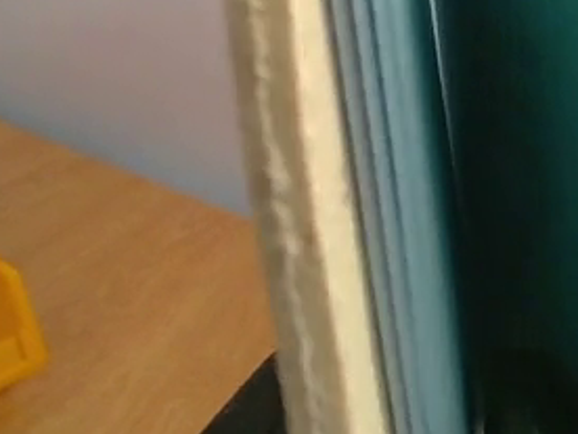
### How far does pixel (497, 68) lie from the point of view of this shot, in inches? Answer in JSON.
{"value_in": 3.5}

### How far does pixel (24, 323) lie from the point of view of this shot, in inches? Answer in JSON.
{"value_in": 22.9}

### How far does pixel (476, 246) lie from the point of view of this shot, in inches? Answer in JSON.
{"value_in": 4.0}

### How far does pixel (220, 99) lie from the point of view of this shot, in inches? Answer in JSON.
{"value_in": 34.5}

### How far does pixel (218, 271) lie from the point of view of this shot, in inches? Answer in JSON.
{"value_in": 30.8}

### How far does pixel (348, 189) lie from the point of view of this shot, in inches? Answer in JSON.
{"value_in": 2.5}

